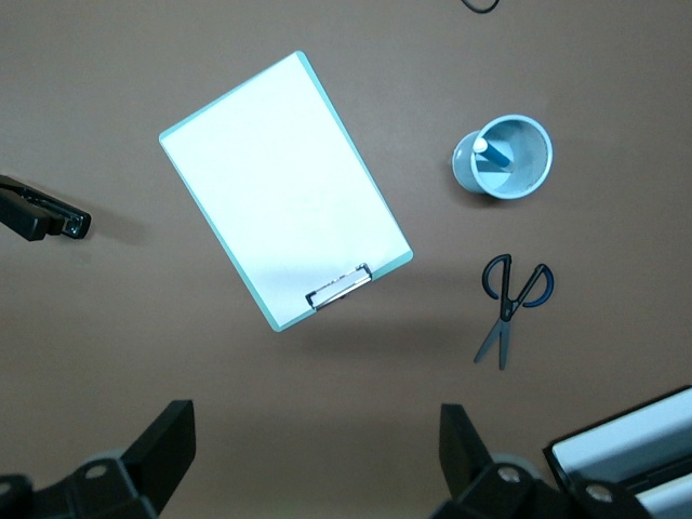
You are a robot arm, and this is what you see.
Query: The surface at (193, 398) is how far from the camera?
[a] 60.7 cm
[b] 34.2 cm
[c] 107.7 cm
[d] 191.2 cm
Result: a
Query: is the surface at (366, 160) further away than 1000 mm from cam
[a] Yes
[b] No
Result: b
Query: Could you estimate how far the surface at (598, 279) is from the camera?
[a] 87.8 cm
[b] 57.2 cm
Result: b
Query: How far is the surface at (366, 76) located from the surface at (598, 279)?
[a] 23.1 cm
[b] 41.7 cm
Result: b
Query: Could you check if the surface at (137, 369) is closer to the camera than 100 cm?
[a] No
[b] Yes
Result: b
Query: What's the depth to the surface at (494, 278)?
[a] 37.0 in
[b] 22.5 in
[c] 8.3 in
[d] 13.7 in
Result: b
